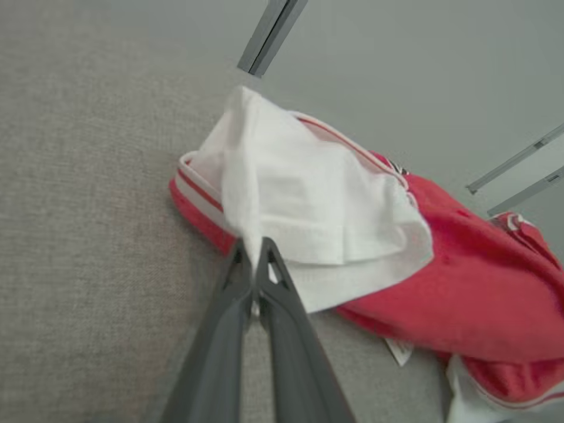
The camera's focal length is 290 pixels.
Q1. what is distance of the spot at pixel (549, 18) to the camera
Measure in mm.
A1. Approximately 671 millimeters.

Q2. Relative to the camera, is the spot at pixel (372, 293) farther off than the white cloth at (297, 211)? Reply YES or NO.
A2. YES.

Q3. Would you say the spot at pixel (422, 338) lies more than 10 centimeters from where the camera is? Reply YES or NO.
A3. YES.

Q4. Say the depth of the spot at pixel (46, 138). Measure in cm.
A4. Estimated at 12.7 centimeters.

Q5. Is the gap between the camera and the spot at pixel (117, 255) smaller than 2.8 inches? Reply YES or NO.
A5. NO.

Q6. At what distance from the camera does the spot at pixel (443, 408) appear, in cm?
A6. Maybe 18.8 centimeters.

